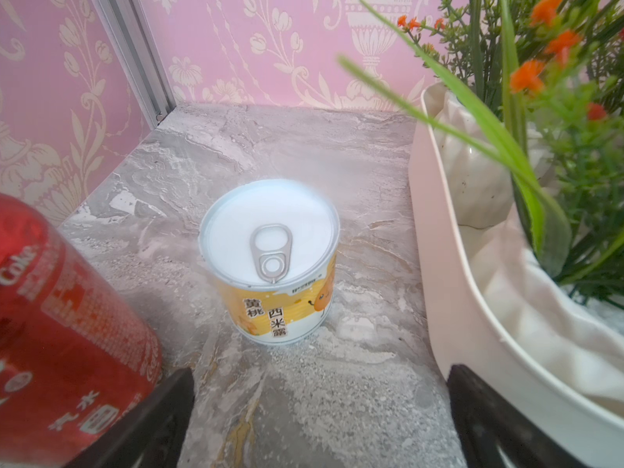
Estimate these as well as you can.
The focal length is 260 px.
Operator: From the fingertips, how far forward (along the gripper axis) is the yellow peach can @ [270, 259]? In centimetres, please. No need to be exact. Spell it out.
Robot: Five centimetres
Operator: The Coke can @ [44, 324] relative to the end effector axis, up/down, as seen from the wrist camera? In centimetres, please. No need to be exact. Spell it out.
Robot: Up three centimetres
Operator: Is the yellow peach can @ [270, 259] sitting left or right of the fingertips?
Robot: Left
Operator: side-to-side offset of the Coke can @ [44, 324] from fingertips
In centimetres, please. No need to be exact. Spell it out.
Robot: Left nine centimetres
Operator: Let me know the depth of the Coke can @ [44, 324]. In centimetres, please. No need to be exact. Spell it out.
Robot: Eight centimetres
